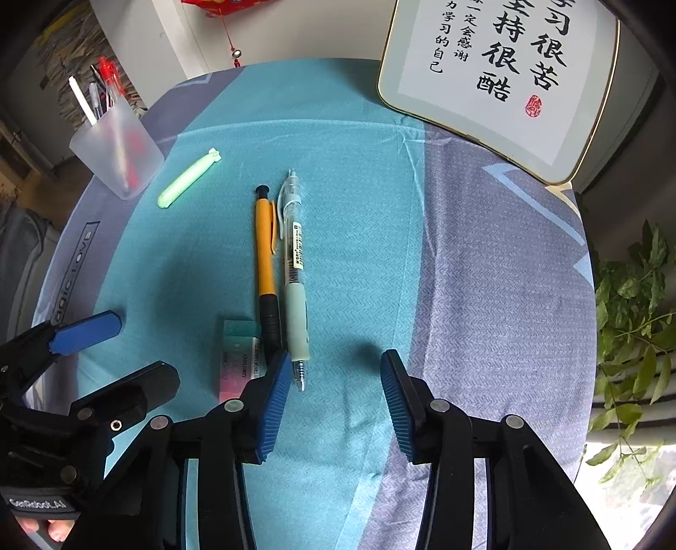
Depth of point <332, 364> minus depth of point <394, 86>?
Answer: -4.6 centimetres.
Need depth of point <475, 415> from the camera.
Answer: 11.4 centimetres.
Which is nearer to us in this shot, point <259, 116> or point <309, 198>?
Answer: Point <309, 198>.
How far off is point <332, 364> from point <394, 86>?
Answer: 23.3 centimetres.
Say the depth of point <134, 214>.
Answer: 18.6 centimetres.
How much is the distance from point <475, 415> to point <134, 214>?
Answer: 31.0 centimetres.
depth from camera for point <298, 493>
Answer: 10.7 centimetres.
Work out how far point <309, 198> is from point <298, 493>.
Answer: 18.0 centimetres.
